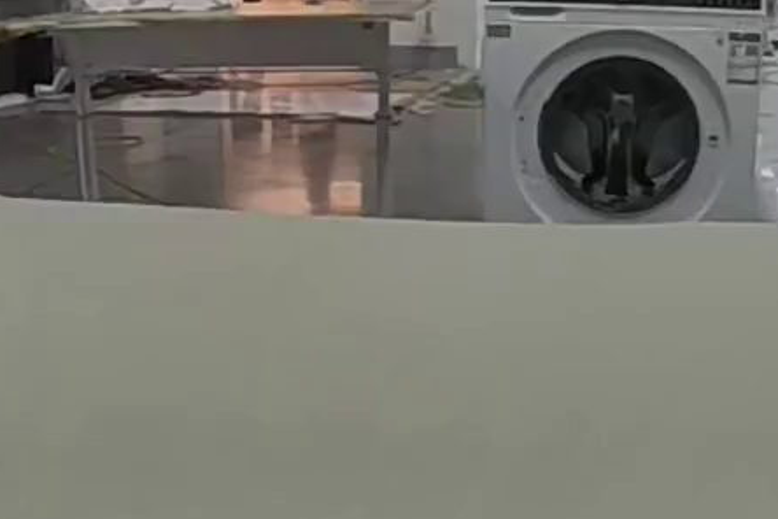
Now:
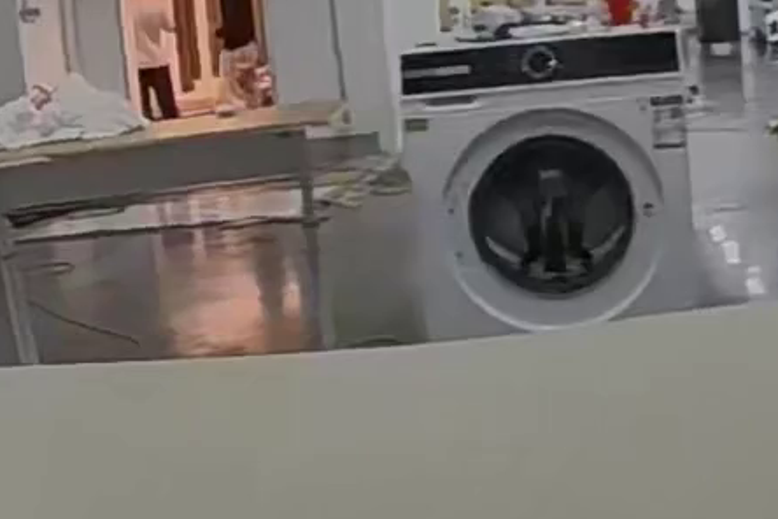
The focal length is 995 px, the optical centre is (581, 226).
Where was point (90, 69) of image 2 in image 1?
out of view
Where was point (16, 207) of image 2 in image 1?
[96, 72]
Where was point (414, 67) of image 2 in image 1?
out of view
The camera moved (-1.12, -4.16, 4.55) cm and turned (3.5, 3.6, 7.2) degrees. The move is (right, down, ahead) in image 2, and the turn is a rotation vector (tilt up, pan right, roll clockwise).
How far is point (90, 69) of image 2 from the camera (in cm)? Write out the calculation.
In image 1: out of view, so can't triangulate
Depth ≈ 672.8 cm
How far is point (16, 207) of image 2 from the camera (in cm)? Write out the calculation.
In image 1: (96, 72)
Lens distortion: too large to triangulate
Depth ≈ 202.6 cm
